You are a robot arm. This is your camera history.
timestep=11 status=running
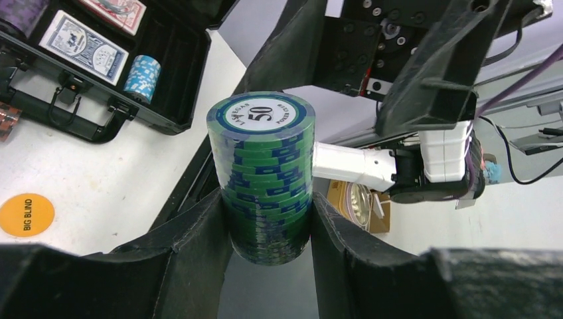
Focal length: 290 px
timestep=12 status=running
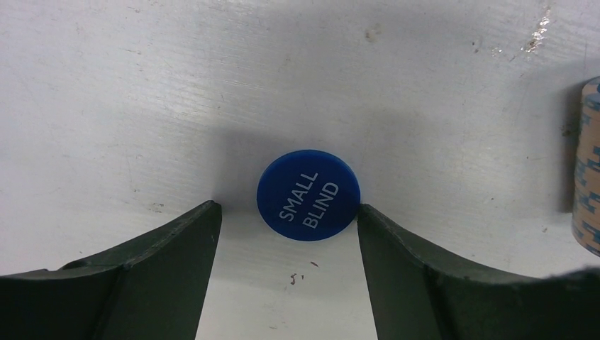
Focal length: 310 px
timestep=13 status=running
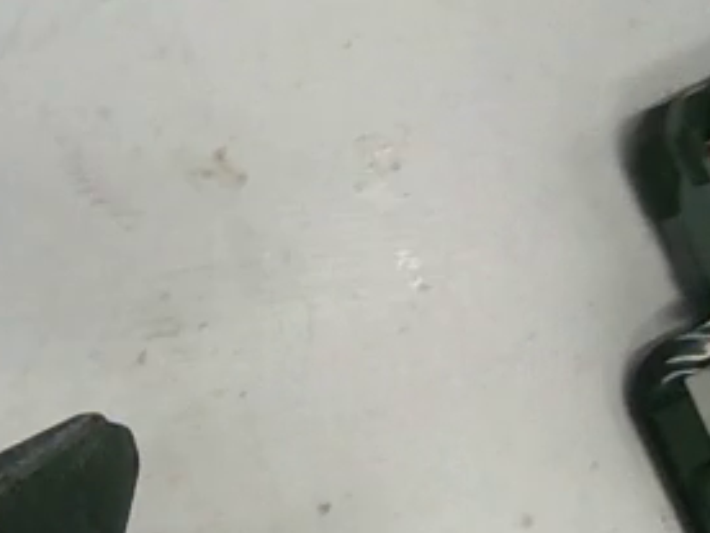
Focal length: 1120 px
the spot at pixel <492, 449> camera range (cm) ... 45
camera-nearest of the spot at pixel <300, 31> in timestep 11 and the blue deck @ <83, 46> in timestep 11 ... spot at pixel <300, 31> in timestep 11
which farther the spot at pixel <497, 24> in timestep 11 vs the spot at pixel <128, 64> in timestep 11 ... spot at pixel <128, 64> in timestep 11
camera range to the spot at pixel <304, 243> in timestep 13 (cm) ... 42
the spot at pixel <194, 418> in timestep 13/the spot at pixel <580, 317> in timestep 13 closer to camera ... spot at pixel <194, 418> in timestep 13
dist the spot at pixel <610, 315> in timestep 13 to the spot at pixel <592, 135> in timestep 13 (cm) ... 8
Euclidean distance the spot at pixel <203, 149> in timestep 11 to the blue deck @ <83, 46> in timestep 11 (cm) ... 24
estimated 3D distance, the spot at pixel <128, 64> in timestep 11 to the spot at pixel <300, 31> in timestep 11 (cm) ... 35
